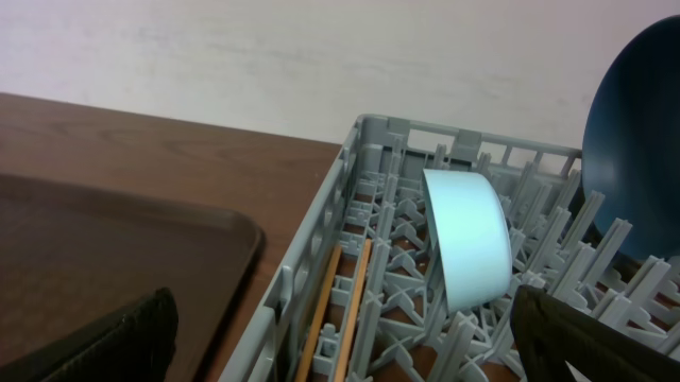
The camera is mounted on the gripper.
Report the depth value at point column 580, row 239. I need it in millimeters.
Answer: about 371 millimeters
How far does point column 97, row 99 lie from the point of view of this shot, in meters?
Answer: about 0.641 meters
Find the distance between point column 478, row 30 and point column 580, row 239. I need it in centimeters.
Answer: about 32.0 centimeters
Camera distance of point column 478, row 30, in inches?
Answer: about 19.7 inches
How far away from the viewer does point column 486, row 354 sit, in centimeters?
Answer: about 26.2 centimeters
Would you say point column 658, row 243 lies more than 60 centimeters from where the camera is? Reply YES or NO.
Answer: NO
